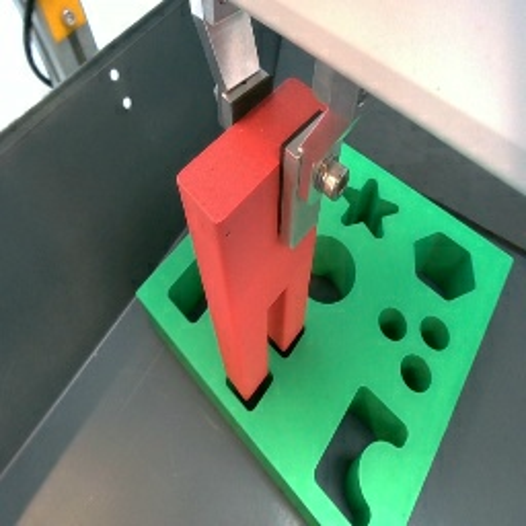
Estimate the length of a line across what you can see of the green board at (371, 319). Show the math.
Real span ≈ 24.2 cm
Edges: (236, 428), (477, 235)
Span in the image = √((477 - 236)² + (428 - 235)²) = 309 px
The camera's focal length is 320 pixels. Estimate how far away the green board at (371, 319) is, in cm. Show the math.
Depth = focal length × real span / span in the image = 320 × 24.2 / 309 = 25.1 cm
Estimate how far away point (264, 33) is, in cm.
38.7
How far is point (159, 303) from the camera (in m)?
0.263
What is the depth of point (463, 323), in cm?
24.8
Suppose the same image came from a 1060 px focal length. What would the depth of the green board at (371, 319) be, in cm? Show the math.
Depth = focal length × real span / span in the image = 1060 × 24.2 / 309 = 83.0 cm
